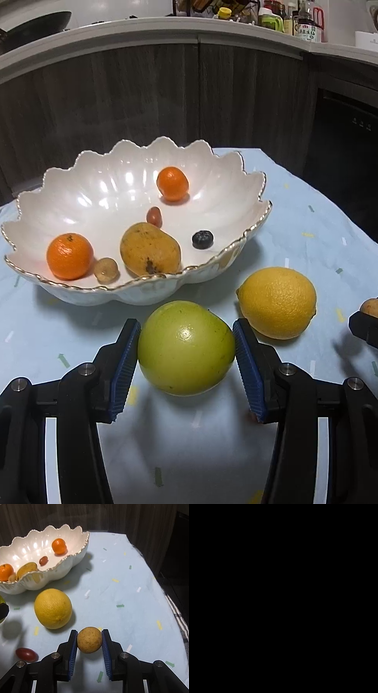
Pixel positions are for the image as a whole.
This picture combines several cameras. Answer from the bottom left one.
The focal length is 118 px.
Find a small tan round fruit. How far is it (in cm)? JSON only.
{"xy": [89, 639], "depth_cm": 10.3}
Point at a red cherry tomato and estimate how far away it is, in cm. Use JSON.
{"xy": [26, 654], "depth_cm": 13.1}
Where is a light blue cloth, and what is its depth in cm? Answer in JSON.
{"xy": [126, 593], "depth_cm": 20.5}
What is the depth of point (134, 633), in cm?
15.8
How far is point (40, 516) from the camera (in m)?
0.492
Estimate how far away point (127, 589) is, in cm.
21.1
